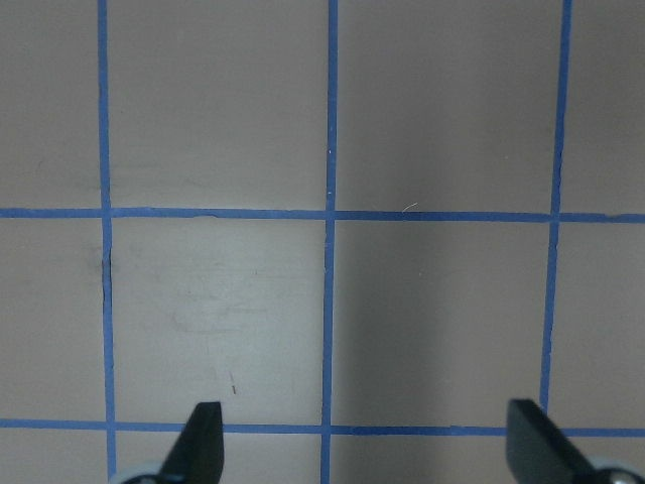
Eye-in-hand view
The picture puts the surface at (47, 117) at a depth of 19 in.
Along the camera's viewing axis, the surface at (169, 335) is 20 in out.
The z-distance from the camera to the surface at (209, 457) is 5 in.
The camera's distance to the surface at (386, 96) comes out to 19 in.
